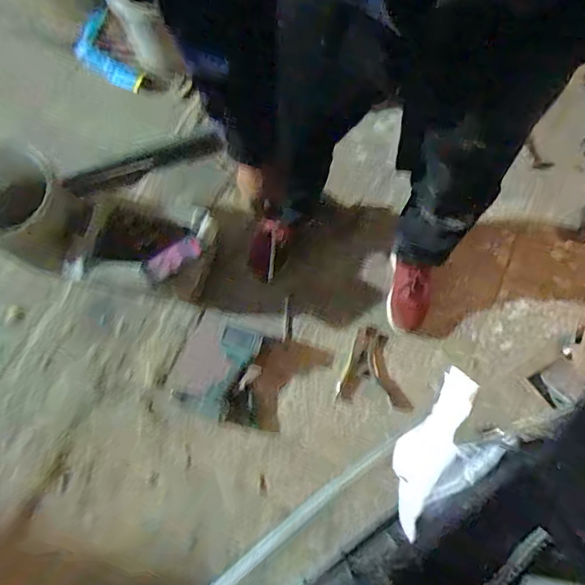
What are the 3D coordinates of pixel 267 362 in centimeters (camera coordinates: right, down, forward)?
(-6.4, 17.8, 118.1)

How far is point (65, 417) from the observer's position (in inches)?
46.16

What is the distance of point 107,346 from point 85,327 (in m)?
0.076

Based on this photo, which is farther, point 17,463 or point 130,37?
point 130,37

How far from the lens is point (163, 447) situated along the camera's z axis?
1136 mm

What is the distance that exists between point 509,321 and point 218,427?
2.683 feet

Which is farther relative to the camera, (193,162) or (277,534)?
(193,162)

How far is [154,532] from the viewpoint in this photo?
1077 millimetres

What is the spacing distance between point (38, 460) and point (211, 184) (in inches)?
34.26

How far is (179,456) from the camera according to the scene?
3.709 ft

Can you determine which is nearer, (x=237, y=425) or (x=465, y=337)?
(x=237, y=425)

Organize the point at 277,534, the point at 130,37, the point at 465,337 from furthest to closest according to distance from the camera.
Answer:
the point at 130,37 > the point at 465,337 > the point at 277,534

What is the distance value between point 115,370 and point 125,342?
76 mm

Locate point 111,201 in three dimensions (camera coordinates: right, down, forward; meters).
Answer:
(-0.465, -0.235, 1.189)

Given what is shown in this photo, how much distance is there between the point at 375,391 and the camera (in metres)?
1.173

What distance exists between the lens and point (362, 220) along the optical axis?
52.66 inches

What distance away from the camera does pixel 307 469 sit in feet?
3.592

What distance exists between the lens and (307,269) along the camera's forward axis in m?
1.273

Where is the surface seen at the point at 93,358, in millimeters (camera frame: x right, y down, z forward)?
(-516, 170, 1194)

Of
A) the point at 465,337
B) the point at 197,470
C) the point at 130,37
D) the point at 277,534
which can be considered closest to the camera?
the point at 277,534

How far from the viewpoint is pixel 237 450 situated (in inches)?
44.15

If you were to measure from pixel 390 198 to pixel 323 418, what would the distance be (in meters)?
0.666

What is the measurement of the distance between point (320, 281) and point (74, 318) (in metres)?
0.652
